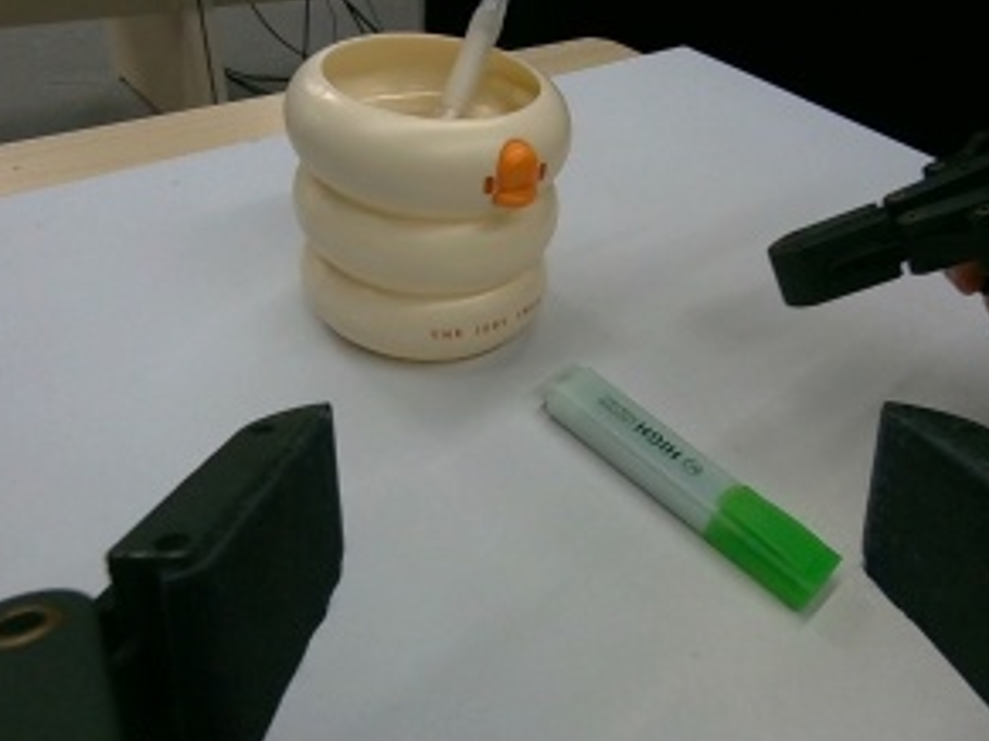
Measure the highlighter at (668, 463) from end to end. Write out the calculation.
Real size ≈ 12.1 cm
Opposite edges: (557, 375), (828, 592)
Size in the image = √((828 - 557)² + (592 - 375)²) = 347 px
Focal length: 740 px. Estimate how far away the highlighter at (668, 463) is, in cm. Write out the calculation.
Depth = focal length × real size / size in the image = 740 × 12.1 / 347 = 25.8 cm
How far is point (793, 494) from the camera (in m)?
0.276
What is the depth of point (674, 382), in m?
0.313
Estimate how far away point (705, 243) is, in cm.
40.1
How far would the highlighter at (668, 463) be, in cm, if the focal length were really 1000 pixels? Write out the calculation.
Depth = focal length × real size / size in the image = 1000 × 12.1 / 347 = 34.9 cm
